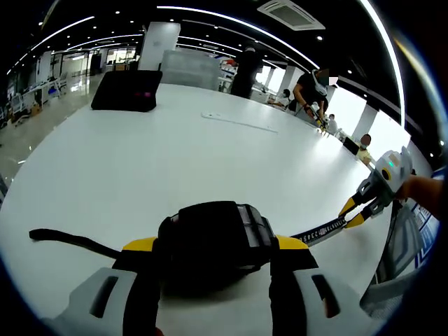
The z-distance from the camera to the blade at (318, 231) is 19 cm.
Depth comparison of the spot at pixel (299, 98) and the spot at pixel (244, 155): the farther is the spot at pixel (299, 98).
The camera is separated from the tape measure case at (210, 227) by 8 cm.
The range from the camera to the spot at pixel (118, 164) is 20 cm.
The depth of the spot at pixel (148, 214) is 16 cm.
